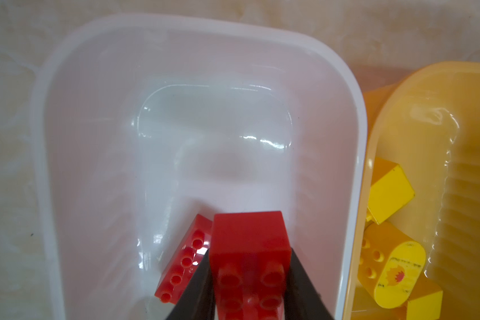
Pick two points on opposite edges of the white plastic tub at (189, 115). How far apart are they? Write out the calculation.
Real span ≈ 16.2 cm
Opposite edges: (35, 168), (362, 165)
Span in pixels = √((362 − 35)² + (168 − 165)²) = 327 px
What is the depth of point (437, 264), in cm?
20.6
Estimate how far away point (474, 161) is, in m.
0.178
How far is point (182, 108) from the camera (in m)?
0.150
